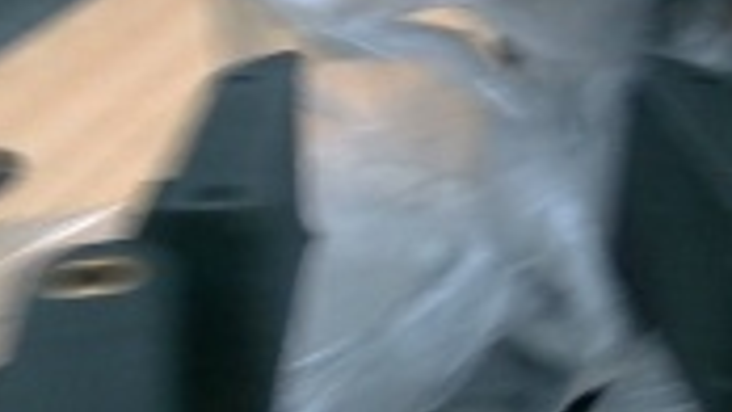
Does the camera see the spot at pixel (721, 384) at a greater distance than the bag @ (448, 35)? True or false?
False.

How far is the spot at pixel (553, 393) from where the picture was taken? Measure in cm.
Approx. 10.2 cm.

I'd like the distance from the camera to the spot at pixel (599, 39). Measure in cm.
Approx. 11.3 cm.

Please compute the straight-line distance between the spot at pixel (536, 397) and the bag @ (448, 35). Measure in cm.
Approx. 4.9 cm.

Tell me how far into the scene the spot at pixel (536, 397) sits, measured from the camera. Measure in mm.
Approx. 101 mm.

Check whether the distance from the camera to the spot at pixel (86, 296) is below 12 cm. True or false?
True.

